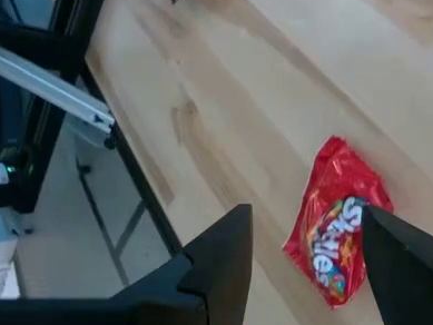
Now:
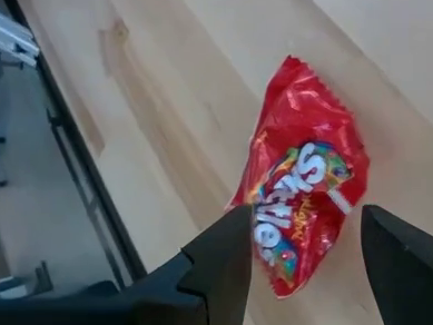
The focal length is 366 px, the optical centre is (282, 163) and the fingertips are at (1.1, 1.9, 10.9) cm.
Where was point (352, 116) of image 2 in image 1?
[380, 178]
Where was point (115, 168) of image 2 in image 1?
[186, 218]
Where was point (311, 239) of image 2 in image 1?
[354, 266]
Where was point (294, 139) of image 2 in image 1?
[339, 194]
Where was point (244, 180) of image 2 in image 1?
[299, 223]
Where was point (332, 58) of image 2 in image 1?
[363, 137]
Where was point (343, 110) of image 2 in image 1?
[373, 174]
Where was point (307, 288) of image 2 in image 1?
[352, 302]
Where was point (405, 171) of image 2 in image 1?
[419, 216]
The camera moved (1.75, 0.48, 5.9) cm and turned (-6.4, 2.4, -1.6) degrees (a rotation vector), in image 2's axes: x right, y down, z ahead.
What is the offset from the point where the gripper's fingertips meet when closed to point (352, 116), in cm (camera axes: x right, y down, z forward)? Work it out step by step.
Match in image 1: (380, 178)
Lens distortion: small
Without the rotation = (380, 178) rotated by (6.4, -2.4, 1.6) degrees = (364, 140)
Parallax in y = 140 - 116 = 24 px
Pixels from centre = 140 - 163 = -23 px
Depth = (focal length · move down - pixels from centre · move ahead) / parallax = (366 · 0.48 - (-23) · 5.9) / 24 = (175.68 - (-135.7)) / 24 = 311.38 / 24 = 13.0 cm
Right of the camera = (x - centre x) · depth / focal length = (352 - 282) · 13.0 / 366 = 2.5 cm
Down from the camera = (y - centre y) · depth / focal length = (116 - 163) · 13.0 / 366 = -1.7 cm
Offset = (right, down, depth) - fingertips = (2.5, -1.7, 13.0) - (1.1, 1.9, 10.9) = (1.4, -3.6, 2.1) cm
Between the fingers? no
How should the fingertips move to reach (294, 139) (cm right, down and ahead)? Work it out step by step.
Match in image 1: (339, 194)
Lens distortion: small
Without the rotation = (339, 194) rotated by (6.4, -2.4, 1.6) degrees = (323, 154)
Parallax in x = 323 - 294 = 29 px
Pixels from centre = 323 - 282 = 41 px
Depth = (focal length · move right - pixels from centre · move ahead) / parallax = (366 · 1.75 - 41 · 5.9) / 29 = (640.5 - 241.9) / 29 = 398.6 / 29 = 13.7 cm
Right of the camera = (x - centre x) · depth / focal length = (294 - 282) · 13.7 / 366 = 0.4 cm
Down from the camera = (y - centre y) · depth / focal length = (139 - 163) · 13.7 / 366 = -0.9 cm
Offset = (right, down, depth) - fingertips = (0.4, -0.9, 13.7) - (1.1, 1.9, 10.9) = (-0.7, -2.8, 2.8) cm
Between the fingers? no
